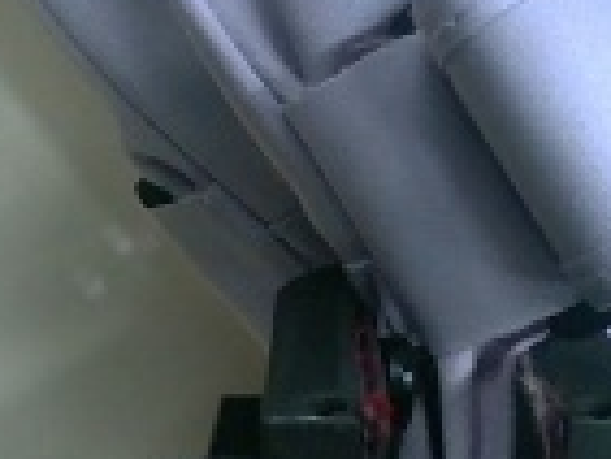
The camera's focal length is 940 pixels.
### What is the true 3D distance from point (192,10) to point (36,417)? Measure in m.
0.177m

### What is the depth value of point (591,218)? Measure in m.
0.079m

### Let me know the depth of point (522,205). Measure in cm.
8.5cm

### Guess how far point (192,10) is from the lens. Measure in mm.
92mm

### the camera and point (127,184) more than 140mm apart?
yes

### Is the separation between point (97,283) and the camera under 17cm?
no

